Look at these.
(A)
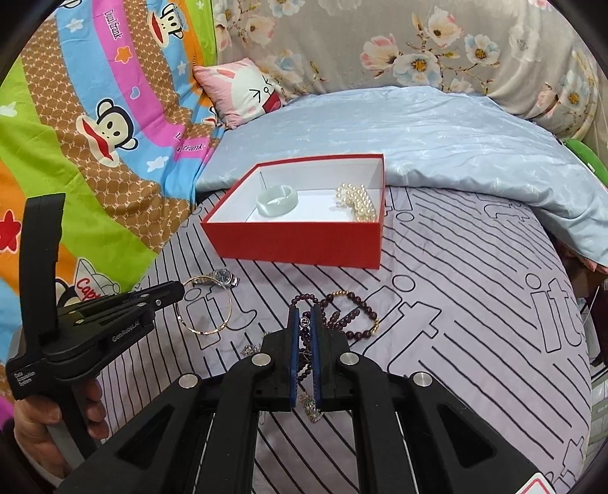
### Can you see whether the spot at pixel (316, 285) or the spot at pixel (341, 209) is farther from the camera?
The spot at pixel (341, 209).

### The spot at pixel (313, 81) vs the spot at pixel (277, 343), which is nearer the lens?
The spot at pixel (277, 343).

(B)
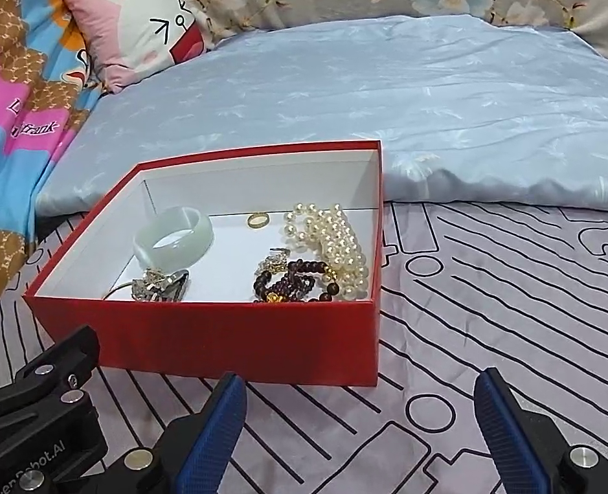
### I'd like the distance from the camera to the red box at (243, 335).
19.6 cm.

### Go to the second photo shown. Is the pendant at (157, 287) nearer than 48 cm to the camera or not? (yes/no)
Yes.

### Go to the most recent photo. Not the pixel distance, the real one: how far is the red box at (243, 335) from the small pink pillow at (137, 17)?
90.2 cm.

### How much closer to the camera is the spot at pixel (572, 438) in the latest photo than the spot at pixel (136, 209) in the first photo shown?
27.5 cm.

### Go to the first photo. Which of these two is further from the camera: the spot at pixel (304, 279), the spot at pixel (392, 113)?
The spot at pixel (392, 113).

